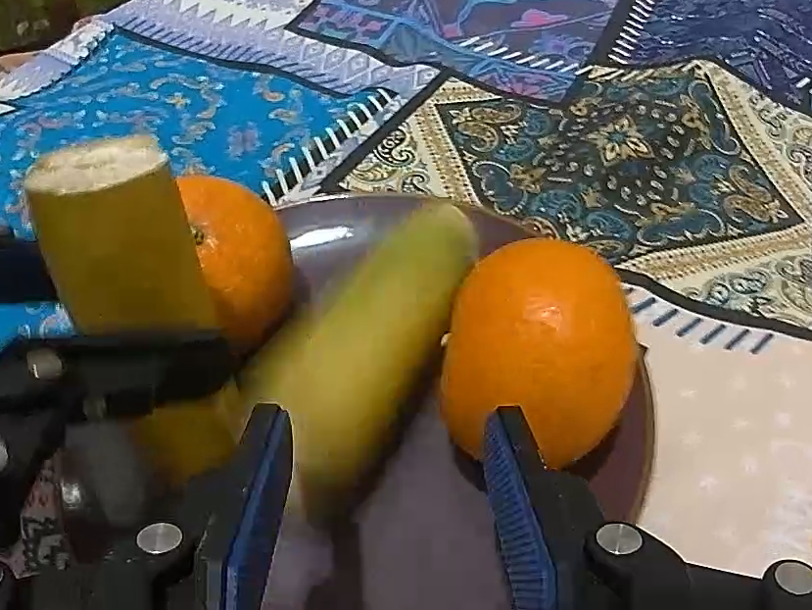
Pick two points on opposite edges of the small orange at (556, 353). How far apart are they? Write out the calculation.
True size ≈ 4.8 cm
Opposite edges: (447, 338), (635, 365)
Apparent size = √((635 - 447)² + (365 - 338)²) = 190 px
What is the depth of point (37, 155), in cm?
29.8
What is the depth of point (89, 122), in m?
0.322
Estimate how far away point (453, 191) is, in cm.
29.3
